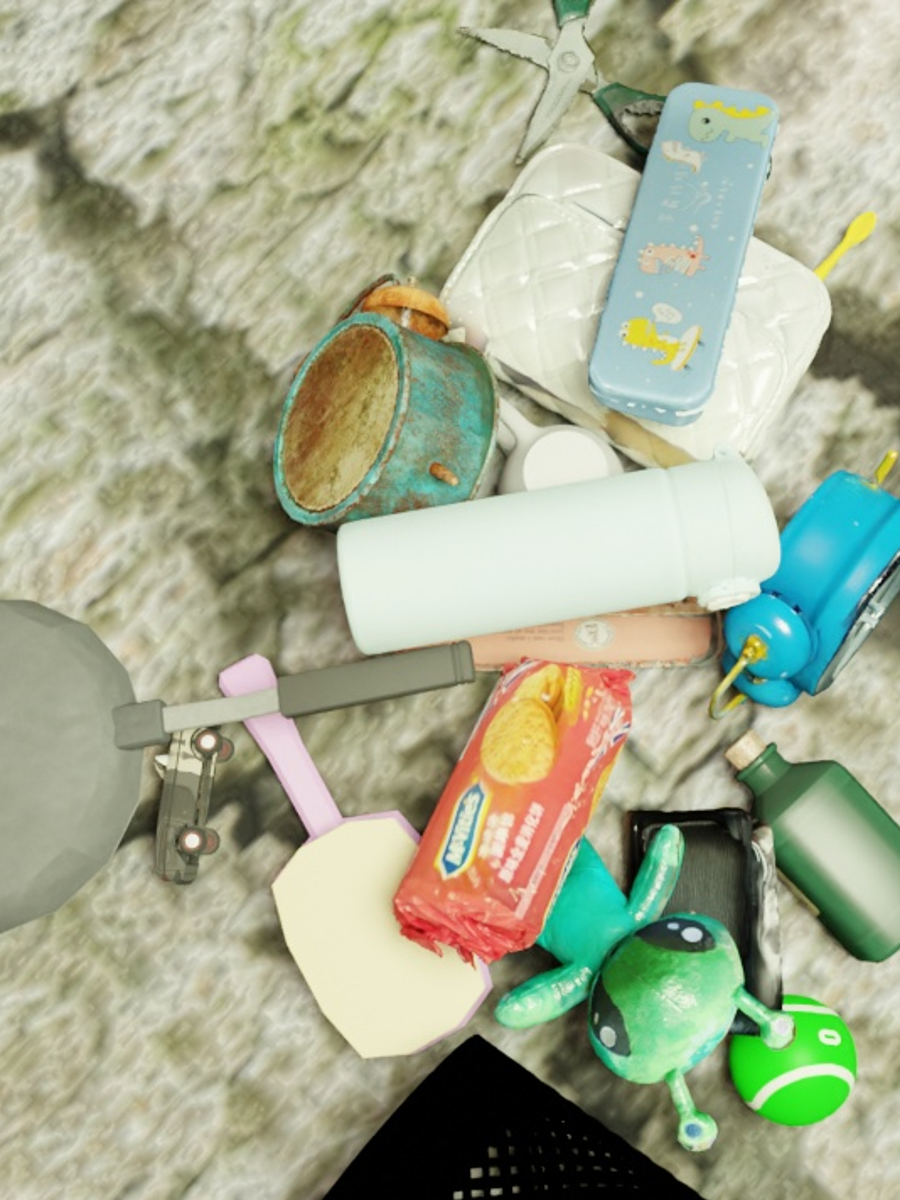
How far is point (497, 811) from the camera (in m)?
0.740
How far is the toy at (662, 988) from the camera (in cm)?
77.3
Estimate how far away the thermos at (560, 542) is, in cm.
74.5
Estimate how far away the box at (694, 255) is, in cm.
79.1
